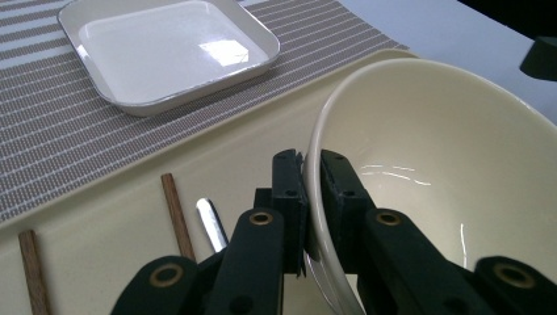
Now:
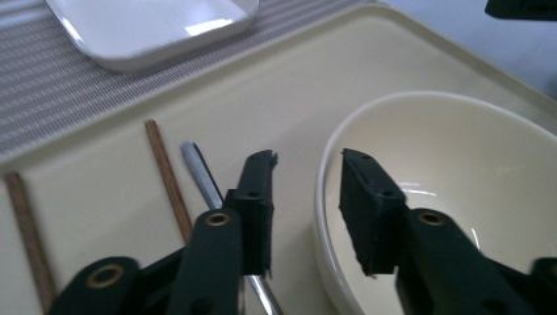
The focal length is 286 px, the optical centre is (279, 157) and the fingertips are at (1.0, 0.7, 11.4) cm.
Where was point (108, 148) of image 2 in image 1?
[123, 203]
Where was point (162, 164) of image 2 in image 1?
[177, 224]
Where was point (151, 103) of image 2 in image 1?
[169, 154]
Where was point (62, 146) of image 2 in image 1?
[78, 201]
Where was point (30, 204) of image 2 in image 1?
[43, 266]
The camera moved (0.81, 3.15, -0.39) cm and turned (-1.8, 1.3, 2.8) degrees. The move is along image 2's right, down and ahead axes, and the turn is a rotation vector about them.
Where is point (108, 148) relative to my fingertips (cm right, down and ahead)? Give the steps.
In image 1: (123, 203)
Lens distortion: small
Without the rotation = (123, 203) rotated by (1.8, -1.3, -2.8) degrees = (118, 202)
Parallax in y = 202 - 148 = 54 px
Pixels from centre = 202 - 157 = 45 px
Depth = (focal length * move down - pixels from centre * move ahead) / parallax = (286 * 3.15 - 45 * (-0.39)) / 54 = (900.9 - (-17.55)) / 54 = 918.45 / 54 = 17.0 cm
Right of the camera = (x - centre x) * depth / focal length = (108 - 279) * 17.0 / 286 = -10.2 cm
Down from the camera = (y - centre y) * depth / focal length = (148 - 157) * 17.0 / 286 = -0.5 cm
From the fingertips = (right, down, depth) - fingertips = (-10.2, -0.5, 17.0) - (1.0, 0.7, 11.4) = (-11.2, -1.2, 5.6) cm
Would the fingertips close on that exact spot? no
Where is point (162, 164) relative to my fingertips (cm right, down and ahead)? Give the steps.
In image 1: (177, 224)
Lens distortion: small
Without the rotation = (177, 224) rotated by (1.8, -1.3, -2.8) degrees = (174, 220)
Parallax in y = 220 - 164 = 56 px
Pixels from centre = 220 - 157 = 63 px
Depth = (focal length * move down - pixels from centre * move ahead) / parallax = (286 * 3.15 - 63 * (-0.39)) / 56 = (900.9 - (-24.57)) / 56 = 925.47 / 56 = 16.5 cm
Right of the camera = (x - centre x) * depth / focal length = (162 - 279) * 16.5 / 286 = -6.8 cm
Down from the camera = (y - centre y) * depth / focal length = (164 - 157) * 16.5 / 286 = 0.4 cm
From the fingertips = (right, down, depth) - fingertips = (-6.8, 0.4, 16.5) - (1.0, 0.7, 11.4) = (-7.8, -0.3, 5.1) cm
Would the fingertips close on that exact spot? no
